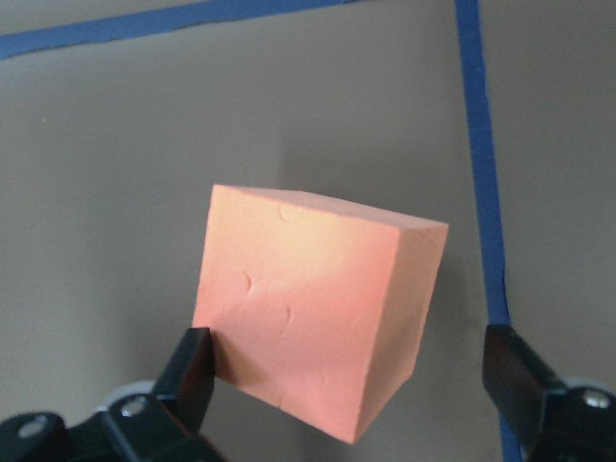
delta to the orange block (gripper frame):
Left by 0.010 metres, up by 0.018 metres and back by 0.028 metres.
